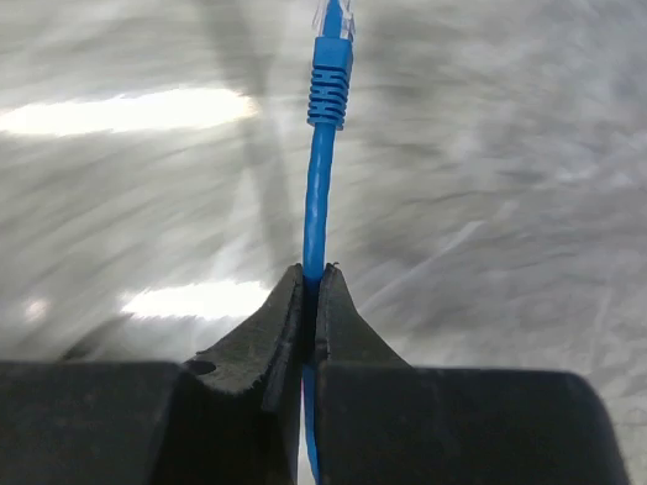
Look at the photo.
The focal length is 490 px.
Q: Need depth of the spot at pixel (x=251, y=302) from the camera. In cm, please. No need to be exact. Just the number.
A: 19
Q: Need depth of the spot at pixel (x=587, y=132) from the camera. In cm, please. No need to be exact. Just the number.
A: 17
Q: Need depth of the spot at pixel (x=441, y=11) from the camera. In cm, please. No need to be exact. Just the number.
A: 17
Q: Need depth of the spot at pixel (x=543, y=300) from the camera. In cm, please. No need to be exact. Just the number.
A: 19
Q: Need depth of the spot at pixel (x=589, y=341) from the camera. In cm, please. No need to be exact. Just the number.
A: 19
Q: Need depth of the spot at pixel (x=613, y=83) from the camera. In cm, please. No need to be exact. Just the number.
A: 17
